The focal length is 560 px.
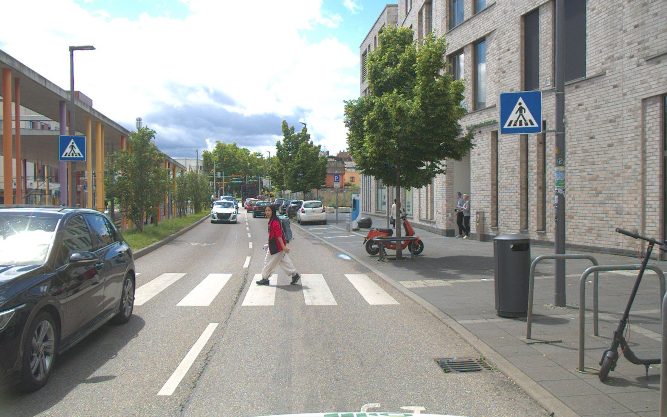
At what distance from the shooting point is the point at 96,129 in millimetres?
34219

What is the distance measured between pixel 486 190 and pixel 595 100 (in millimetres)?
5951

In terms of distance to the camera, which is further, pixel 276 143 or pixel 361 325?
pixel 276 143

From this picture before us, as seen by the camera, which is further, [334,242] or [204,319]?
[334,242]

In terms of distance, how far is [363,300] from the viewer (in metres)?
9.02

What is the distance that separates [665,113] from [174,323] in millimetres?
11608

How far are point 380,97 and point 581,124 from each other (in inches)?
244

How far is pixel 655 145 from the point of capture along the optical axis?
1305 cm

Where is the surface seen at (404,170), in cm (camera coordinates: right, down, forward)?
(178, -91, 1529)

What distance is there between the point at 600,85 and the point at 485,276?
6839 mm

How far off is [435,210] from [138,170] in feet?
42.9

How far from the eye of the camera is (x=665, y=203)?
42.1ft

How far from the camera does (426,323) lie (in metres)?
7.39

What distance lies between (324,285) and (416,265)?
375cm

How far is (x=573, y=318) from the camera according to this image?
23.7ft

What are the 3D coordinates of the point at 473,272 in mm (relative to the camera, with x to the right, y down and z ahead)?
(2910, 1385, 12106)

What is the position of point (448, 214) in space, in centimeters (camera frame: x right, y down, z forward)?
(455, 36, 2332)

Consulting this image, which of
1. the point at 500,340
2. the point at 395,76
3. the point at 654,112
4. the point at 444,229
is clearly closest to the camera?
the point at 500,340

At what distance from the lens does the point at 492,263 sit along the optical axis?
13.7 metres

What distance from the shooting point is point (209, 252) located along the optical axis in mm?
17483

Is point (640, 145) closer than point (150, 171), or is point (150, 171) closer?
point (640, 145)

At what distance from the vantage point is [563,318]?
7262 mm

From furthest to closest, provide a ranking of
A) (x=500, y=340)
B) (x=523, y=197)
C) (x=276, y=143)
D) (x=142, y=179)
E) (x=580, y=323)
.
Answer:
(x=276, y=143), (x=142, y=179), (x=523, y=197), (x=580, y=323), (x=500, y=340)
